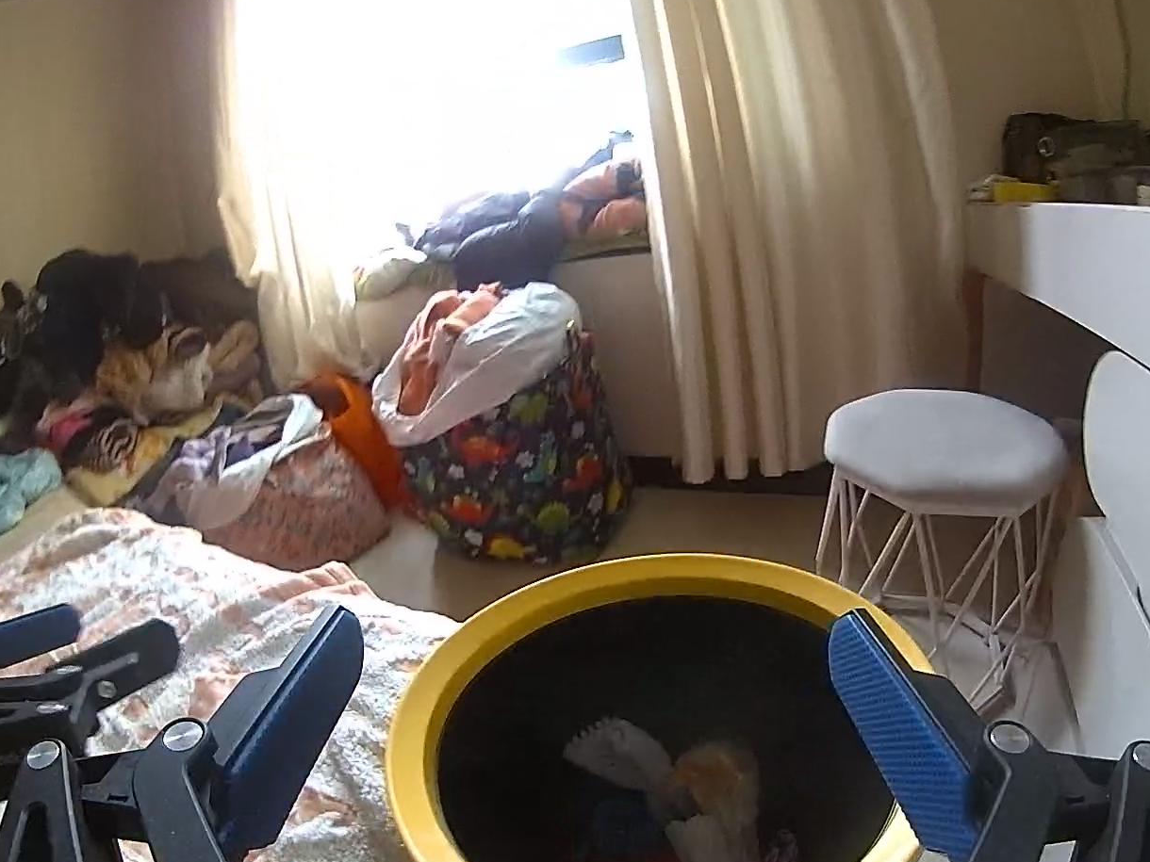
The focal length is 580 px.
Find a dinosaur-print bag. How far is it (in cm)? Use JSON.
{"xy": [530, 479], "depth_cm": 122.6}
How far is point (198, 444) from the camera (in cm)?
133.4
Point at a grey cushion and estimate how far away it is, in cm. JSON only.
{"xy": [932, 450], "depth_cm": 63.2}
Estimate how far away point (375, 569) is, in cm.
144.4
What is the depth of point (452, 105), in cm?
204.8
